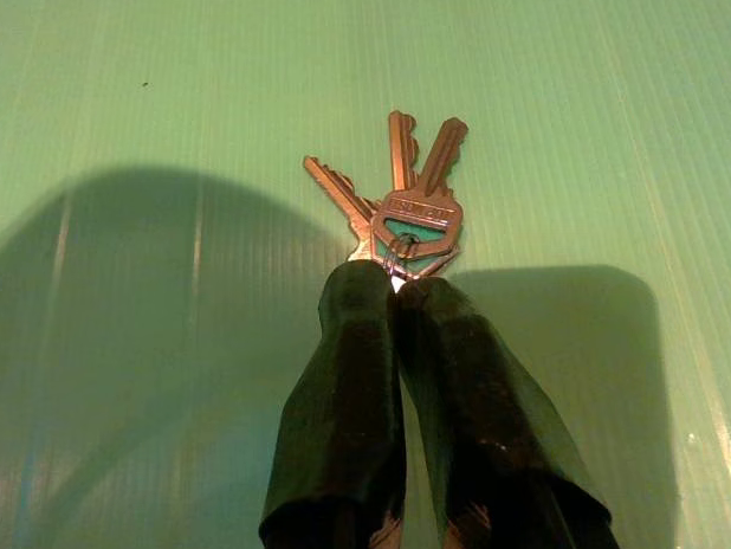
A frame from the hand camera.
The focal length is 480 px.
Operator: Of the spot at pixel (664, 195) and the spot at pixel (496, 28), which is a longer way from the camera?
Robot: the spot at pixel (496, 28)
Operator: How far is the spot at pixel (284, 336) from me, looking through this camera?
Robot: about 120 mm
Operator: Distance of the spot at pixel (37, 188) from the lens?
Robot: about 155 mm
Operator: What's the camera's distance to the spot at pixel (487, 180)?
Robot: about 126 mm
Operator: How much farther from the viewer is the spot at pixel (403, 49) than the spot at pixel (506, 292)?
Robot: about 32 mm
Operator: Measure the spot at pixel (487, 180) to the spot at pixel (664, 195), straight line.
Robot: about 43 mm
